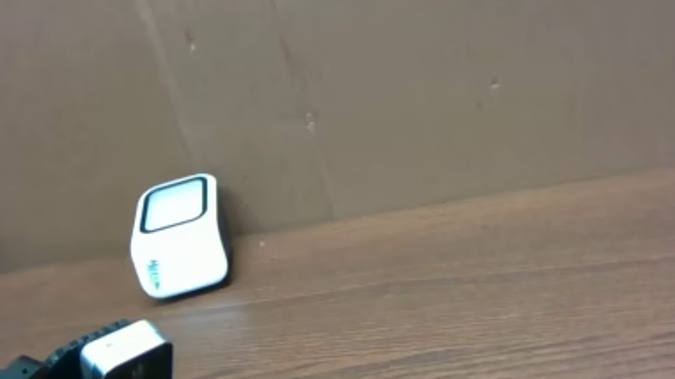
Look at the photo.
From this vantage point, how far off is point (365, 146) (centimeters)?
62.1 centimeters
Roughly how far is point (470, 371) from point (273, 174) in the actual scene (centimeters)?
35.4 centimeters
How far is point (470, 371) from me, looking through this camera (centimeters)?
36.8 centimeters
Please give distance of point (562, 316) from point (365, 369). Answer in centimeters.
14.2 centimeters
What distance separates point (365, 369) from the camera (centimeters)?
39.5 centimeters
